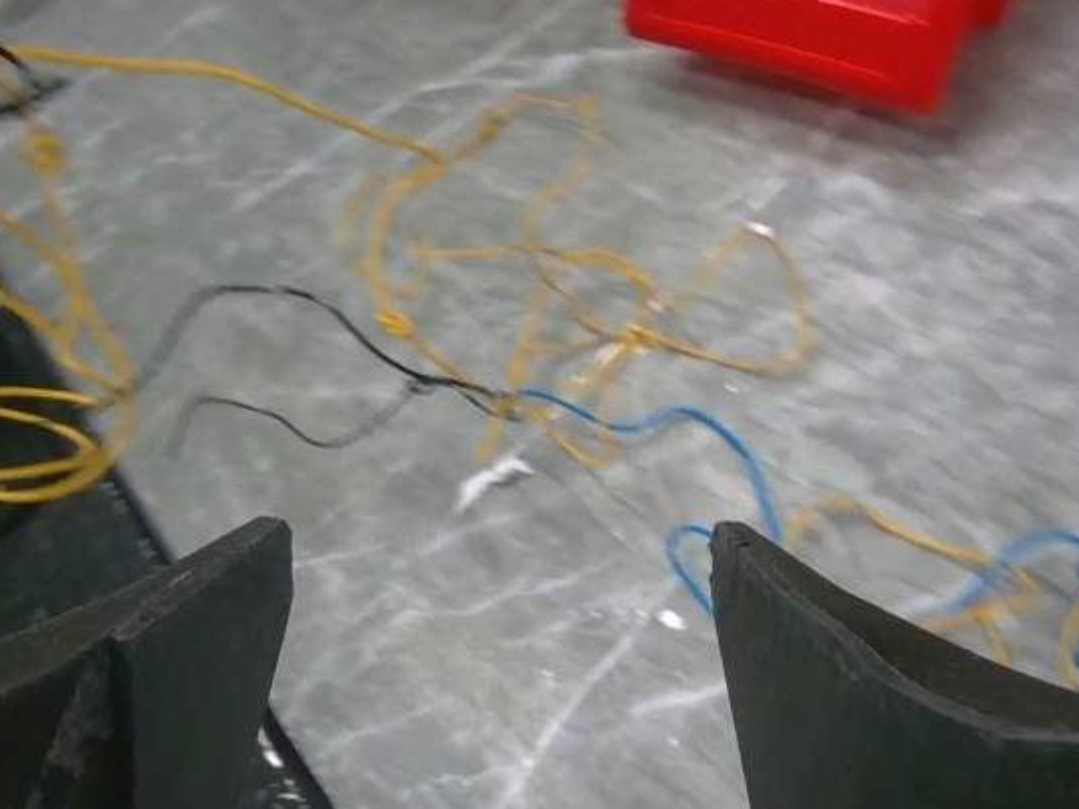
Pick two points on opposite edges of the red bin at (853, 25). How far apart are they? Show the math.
True size ≈ 11.7 cm
Edge pixels: (631, 34), (965, 34)
Size in the image = 965 - 631 = 334 px
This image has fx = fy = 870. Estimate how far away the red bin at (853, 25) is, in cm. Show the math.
Depth = focal length · true size / size in the image = 870 · 11.7 / 334 = 30.5 cm
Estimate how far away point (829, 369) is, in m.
0.292
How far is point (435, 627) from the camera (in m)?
0.316
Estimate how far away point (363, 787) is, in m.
0.308
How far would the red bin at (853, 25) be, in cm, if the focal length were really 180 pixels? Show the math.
Depth = focal length · true size / size in the image = 180 · 11.7 / 334 = 6.3 cm
